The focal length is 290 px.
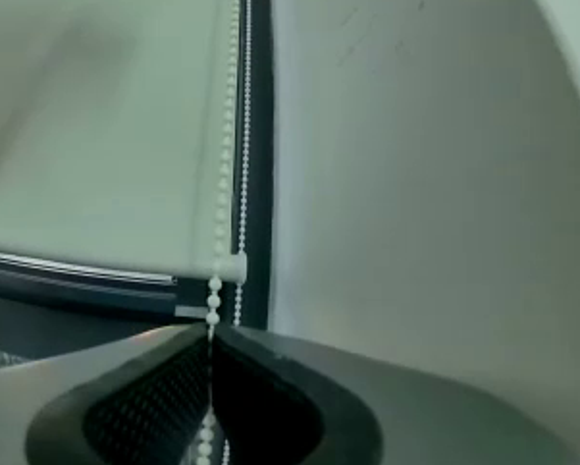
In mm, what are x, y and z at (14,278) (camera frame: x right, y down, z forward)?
(-270, 59, 212)

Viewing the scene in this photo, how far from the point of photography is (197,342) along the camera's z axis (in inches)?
3.80

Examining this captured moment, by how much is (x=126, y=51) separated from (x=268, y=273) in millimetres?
233

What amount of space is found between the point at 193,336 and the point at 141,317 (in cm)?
19.6

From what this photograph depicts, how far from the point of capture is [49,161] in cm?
16.9

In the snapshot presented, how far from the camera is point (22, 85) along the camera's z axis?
0.164 metres

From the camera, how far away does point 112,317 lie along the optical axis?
249 mm

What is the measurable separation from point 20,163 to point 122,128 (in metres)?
0.091

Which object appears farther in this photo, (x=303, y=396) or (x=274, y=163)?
(x=274, y=163)

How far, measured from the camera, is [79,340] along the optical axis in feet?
0.783

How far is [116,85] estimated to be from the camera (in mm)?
192

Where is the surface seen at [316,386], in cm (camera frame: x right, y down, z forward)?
(0.8, 3.9, 7.2)

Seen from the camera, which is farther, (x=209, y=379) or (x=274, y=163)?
(x=274, y=163)

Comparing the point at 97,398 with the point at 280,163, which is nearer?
the point at 97,398

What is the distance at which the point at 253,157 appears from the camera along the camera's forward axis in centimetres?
24.9

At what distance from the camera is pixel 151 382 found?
7.0cm

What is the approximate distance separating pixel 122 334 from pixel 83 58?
0.876ft

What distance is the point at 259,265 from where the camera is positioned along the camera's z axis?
0.243 metres

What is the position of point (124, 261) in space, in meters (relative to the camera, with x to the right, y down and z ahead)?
(-0.112, 0.023, 0.179)

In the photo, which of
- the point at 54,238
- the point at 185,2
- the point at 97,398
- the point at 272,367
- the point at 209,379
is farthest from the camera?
the point at 185,2

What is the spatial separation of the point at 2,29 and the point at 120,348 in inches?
13.27

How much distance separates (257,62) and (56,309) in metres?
0.324

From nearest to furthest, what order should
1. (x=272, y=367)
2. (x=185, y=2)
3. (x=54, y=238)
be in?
(x=272, y=367) → (x=54, y=238) → (x=185, y=2)
